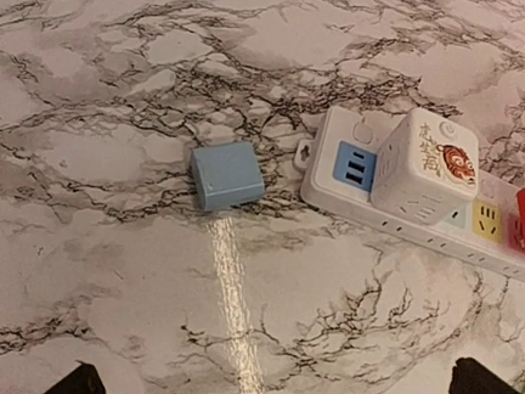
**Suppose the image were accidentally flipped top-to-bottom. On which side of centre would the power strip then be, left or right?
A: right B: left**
A

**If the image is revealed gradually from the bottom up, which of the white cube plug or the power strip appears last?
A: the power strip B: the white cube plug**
B

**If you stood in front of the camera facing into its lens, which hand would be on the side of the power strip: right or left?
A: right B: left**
B

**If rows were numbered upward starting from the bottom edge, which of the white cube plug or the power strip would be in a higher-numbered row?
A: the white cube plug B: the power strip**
A

